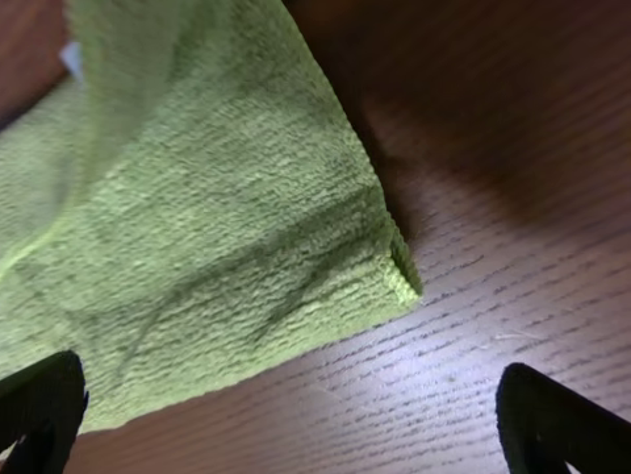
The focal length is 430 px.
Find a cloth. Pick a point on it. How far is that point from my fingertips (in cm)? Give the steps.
Where the fingertips would meet: pixel (288, 392), depth ≈ 9.5 cm
Cloth: pixel (159, 236), depth ≈ 15.3 cm
Forward = object depth - fingertip depth = 15.3 - 9.5 = 5.8 cm
Right of the fingertips ≈ -4.6 cm
Down from the fingertips ≈ -3.4 cm
Total distance = sqrt(forward^2 + right^2 + down^2) = sqrt(5.8^2 + (-4.6)^2 + (-3.4)^2) = 8.1 cm
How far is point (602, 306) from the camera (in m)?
0.122
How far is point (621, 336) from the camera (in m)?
0.123
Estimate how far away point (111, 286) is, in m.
0.166
